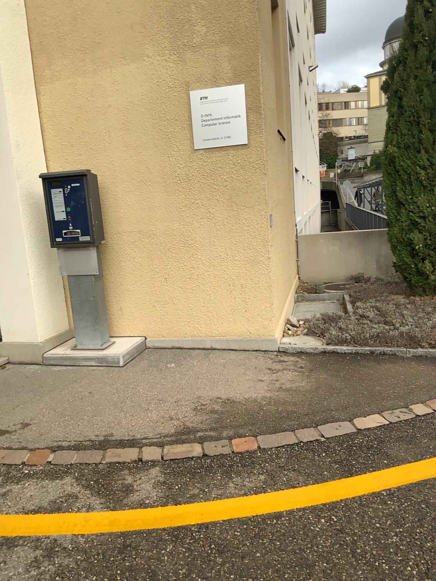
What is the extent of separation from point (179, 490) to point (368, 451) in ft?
3.77

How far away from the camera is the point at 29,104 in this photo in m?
4.51

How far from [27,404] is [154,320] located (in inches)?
59.5

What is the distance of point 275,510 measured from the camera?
2355 mm

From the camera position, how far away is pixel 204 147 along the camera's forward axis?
443cm

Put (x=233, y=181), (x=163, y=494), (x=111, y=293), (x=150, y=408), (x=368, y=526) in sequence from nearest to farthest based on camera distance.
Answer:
(x=368, y=526), (x=163, y=494), (x=150, y=408), (x=233, y=181), (x=111, y=293)

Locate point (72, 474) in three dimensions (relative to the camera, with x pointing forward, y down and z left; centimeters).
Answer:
(277, 109, 83)

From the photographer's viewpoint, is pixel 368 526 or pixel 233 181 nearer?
pixel 368 526

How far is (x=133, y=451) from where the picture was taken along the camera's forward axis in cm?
297

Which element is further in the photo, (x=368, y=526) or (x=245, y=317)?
(x=245, y=317)

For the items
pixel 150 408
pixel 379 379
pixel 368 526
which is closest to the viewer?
pixel 368 526

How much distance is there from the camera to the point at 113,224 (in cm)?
476

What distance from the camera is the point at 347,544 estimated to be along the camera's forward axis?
2129 millimetres

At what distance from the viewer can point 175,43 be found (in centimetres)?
434

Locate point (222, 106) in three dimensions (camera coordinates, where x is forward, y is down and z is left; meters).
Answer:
(4.33, -1.59, -0.05)

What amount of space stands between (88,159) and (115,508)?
11.0 feet

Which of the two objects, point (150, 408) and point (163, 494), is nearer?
point (163, 494)

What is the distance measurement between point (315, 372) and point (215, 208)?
5.71ft

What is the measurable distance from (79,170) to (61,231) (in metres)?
0.69

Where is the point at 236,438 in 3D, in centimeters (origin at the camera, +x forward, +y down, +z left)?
(308, 98, -12)

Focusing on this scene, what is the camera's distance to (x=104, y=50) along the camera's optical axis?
4.48m

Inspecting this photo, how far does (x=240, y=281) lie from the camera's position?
461cm

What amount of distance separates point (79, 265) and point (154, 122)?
151cm
